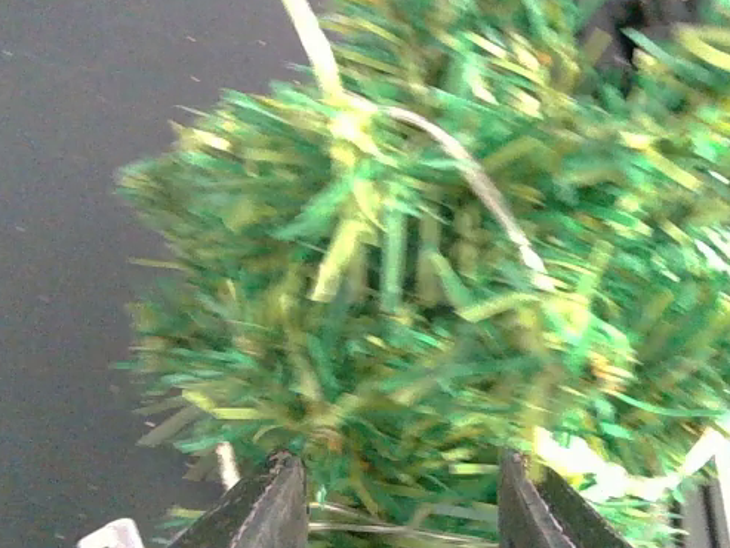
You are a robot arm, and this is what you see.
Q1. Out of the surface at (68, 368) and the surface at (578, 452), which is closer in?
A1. The surface at (578, 452).

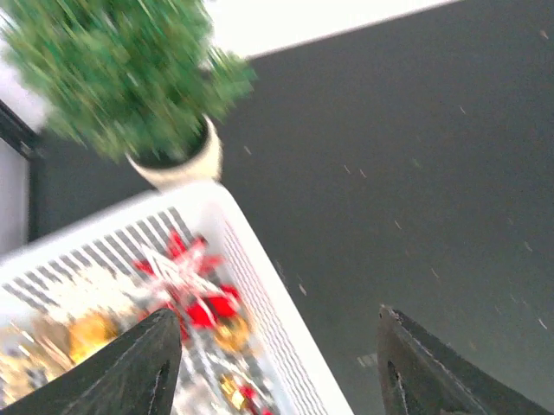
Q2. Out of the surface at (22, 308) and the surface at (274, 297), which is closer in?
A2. The surface at (274, 297).

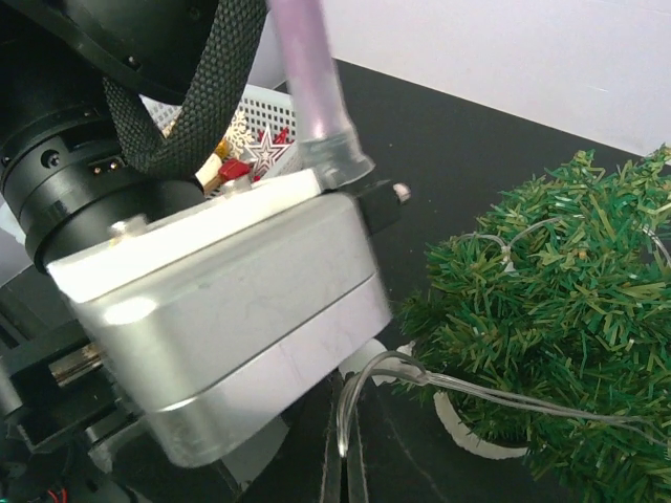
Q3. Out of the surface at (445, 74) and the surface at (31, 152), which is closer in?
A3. The surface at (31, 152).

